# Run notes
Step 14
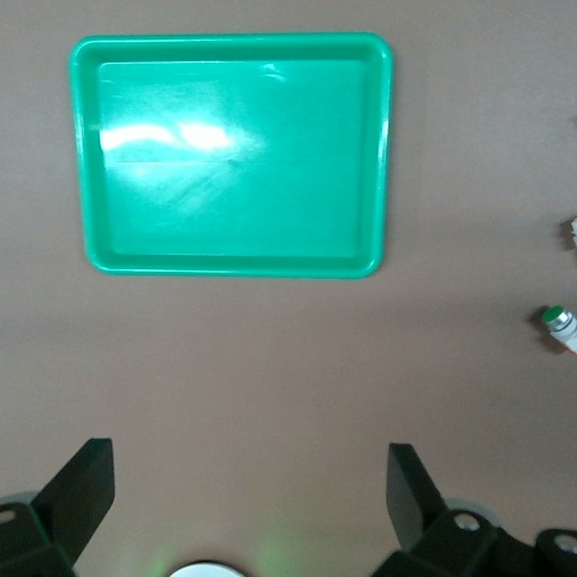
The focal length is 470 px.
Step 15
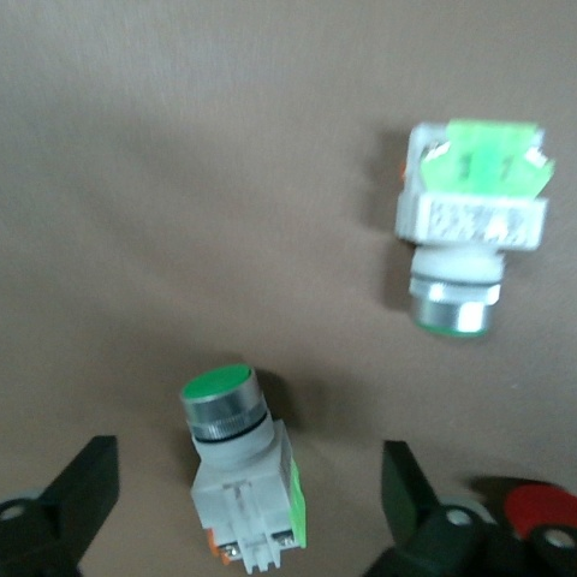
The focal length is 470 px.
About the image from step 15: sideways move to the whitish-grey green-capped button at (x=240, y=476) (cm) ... left: 0.2
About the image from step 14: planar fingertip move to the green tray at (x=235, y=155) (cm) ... left: 4.1; up: 18.5
